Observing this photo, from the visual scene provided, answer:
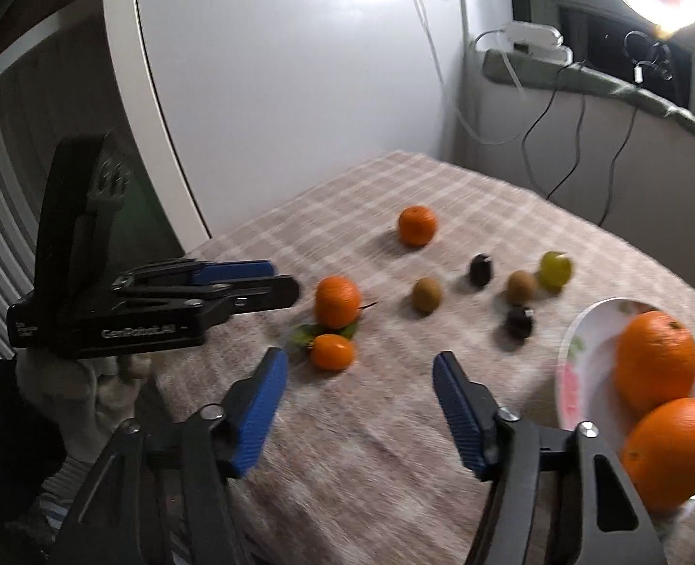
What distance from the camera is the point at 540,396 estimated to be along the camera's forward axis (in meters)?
0.15

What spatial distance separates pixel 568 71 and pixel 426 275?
0.53 metres

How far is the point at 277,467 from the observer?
0.483 feet

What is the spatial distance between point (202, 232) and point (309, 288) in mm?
199

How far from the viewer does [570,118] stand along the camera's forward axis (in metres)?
0.38

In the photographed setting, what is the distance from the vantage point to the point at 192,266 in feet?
0.61

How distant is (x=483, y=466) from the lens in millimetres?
59

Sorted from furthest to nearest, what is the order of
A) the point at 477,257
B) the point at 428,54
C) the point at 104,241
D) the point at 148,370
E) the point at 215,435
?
the point at 428,54 > the point at 477,257 > the point at 148,370 > the point at 104,241 > the point at 215,435

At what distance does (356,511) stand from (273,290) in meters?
0.13

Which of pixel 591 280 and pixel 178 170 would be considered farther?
pixel 178 170

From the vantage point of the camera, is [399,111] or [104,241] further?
[399,111]

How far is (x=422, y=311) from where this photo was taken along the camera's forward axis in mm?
220

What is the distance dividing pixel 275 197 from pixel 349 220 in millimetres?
142

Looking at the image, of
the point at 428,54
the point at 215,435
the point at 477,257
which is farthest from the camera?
the point at 428,54

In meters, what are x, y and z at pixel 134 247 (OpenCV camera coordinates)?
(-0.265, -0.042, 0.296)

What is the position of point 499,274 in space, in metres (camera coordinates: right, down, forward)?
(0.135, -0.007, 0.237)

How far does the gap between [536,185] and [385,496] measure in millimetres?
645

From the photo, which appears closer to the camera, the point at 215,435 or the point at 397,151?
the point at 215,435

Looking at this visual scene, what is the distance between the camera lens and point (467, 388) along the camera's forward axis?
8.8 cm

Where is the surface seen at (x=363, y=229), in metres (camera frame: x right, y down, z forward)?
(0.017, -0.056, 0.311)

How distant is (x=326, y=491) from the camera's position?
0.439 feet

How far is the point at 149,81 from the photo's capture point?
0.688 feet

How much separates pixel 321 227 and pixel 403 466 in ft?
0.83
